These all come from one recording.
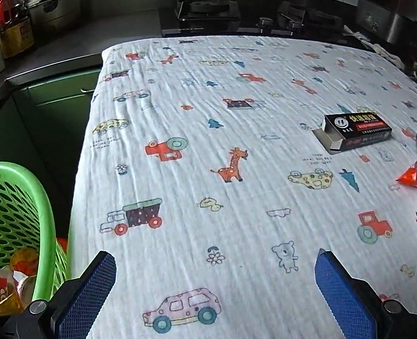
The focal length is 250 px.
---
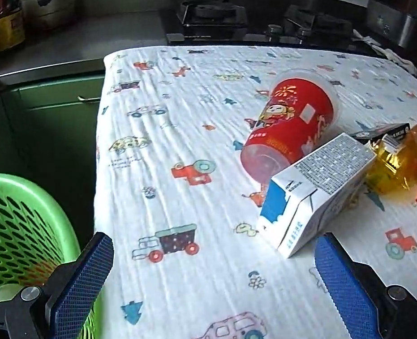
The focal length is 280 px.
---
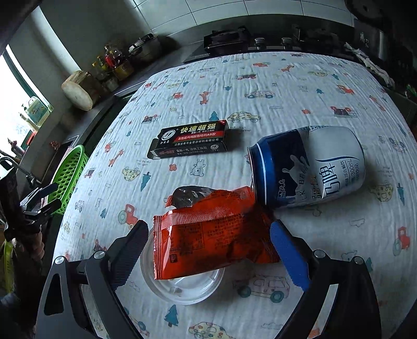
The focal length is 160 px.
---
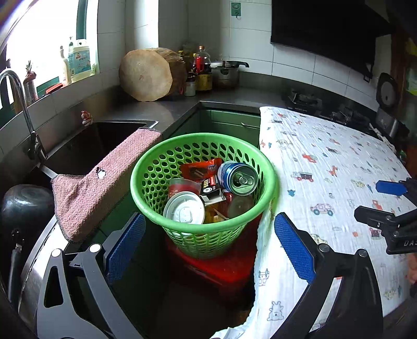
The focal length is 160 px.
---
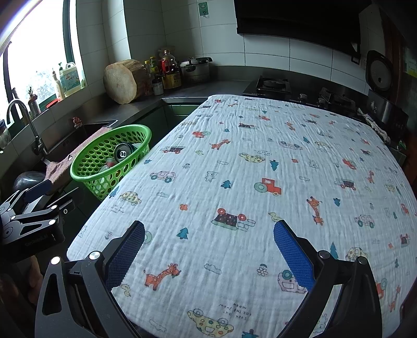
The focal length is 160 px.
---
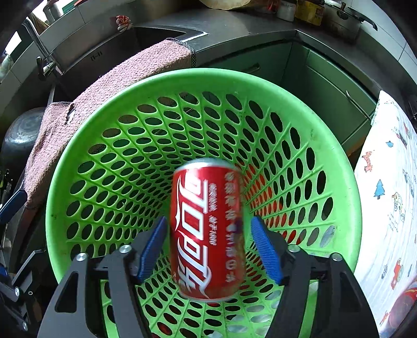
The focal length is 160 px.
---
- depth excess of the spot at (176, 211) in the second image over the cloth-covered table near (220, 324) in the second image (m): 0.071
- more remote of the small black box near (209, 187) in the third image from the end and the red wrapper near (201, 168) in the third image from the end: red wrapper
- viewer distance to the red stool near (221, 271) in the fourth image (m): 0.359
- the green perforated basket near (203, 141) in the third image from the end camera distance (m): 0.403
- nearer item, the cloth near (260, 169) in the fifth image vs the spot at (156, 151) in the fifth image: cloth near (260, 169) in the fifth image
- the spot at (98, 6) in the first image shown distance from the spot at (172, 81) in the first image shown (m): 0.812
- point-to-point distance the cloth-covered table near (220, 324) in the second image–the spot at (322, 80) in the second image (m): 0.256
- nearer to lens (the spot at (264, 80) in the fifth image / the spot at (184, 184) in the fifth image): spot at (184, 184) in the fifth image
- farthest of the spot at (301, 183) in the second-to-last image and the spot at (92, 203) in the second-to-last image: spot at (92, 203) in the second-to-last image
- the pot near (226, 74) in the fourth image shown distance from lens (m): 0.896
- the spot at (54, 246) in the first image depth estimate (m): 0.167
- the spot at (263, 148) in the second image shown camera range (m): 0.238
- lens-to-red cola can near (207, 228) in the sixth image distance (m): 0.089
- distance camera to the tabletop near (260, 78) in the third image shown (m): 0.280
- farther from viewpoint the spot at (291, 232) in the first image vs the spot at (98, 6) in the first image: spot at (98, 6) in the first image
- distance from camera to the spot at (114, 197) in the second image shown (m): 0.250
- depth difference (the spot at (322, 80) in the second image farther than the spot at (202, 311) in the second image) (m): 0.095
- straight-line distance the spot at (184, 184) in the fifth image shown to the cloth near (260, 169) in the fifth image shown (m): 0.140
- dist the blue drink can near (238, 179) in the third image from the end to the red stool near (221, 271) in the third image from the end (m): 0.263
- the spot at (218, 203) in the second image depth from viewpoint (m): 0.253
